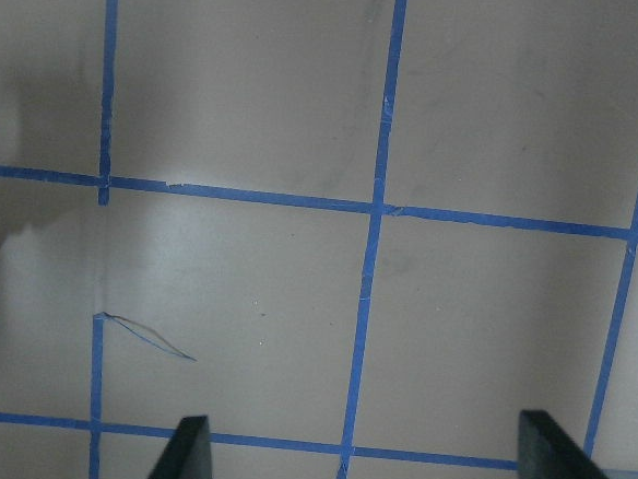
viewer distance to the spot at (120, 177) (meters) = 0.453
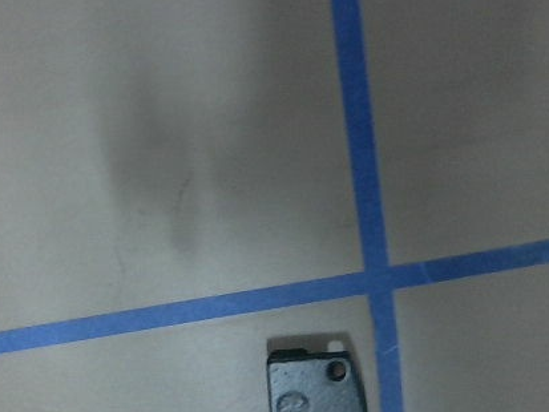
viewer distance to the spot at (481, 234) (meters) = 0.252
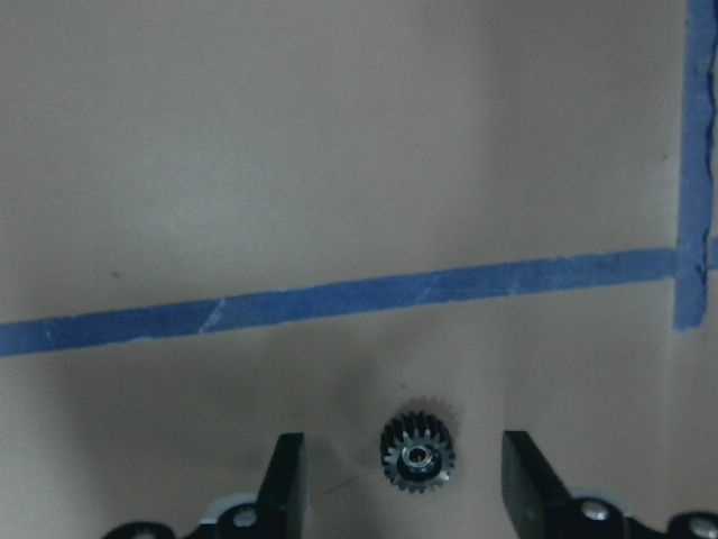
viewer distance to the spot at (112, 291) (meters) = 0.151
